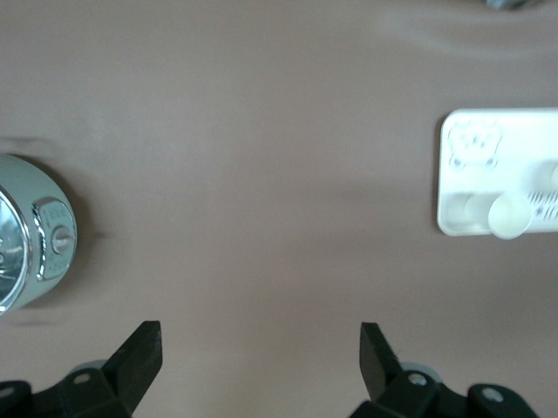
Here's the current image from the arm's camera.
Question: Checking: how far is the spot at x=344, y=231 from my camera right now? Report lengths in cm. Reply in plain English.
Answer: The z-distance from the camera to the spot at x=344, y=231 is 61.5 cm.

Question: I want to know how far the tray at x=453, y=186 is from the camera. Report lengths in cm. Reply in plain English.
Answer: The distance from the camera to the tray at x=453, y=186 is 61.6 cm.

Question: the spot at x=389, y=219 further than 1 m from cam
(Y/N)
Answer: N

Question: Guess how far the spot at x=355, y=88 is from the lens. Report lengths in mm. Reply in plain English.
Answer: Looking through the camera, the spot at x=355, y=88 is about 580 mm away.

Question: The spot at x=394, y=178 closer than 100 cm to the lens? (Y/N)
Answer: Y

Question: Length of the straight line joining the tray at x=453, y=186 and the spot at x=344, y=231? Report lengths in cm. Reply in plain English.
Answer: The estimated distance from the spot at x=344, y=231 to the tray at x=453, y=186 is 21.7 cm.

